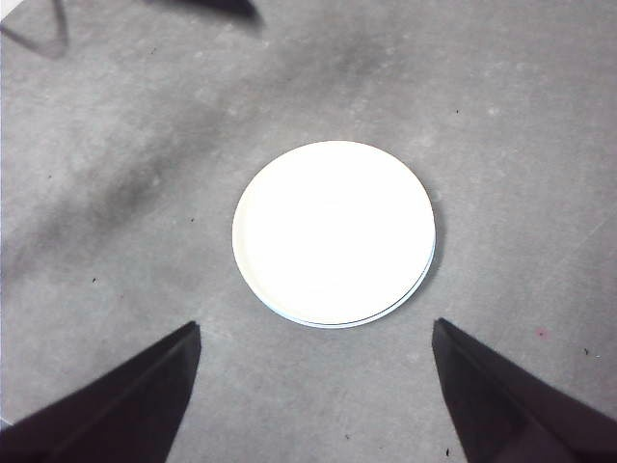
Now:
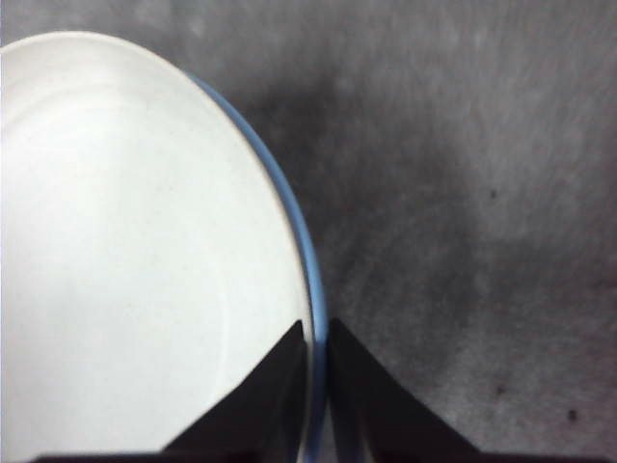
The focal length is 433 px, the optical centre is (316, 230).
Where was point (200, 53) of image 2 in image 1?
[237, 122]
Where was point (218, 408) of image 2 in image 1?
on the gripper
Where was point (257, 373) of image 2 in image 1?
on the gripper
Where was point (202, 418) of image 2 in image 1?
on the gripper
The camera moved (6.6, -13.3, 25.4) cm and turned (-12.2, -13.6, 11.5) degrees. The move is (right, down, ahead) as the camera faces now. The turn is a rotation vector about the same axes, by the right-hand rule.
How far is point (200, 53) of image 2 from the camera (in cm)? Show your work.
Match in image 1: (237, 122)
Lens distortion: small
Without the rotation = (237, 122) rotated by (12.2, 13.6, -11.5) degrees = (308, 30)
Disparity in x = 308 − 200 = 108 px
Pixels from centre = 308 − 316 = -8 px
Depth = (focal length × move right − pixels from centre × move ahead) ÷ disparity = (433 × 6.6 − (-8) × 25.4) ÷ 108 = (2857.8 − (-203.2)) ÷ 108 = 3061 ÷ 108 = 28.3 cm
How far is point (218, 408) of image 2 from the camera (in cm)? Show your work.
Match in image 1: it moves with the camera, so can't triangulate
Estimated depth ≈ 7.8 cm
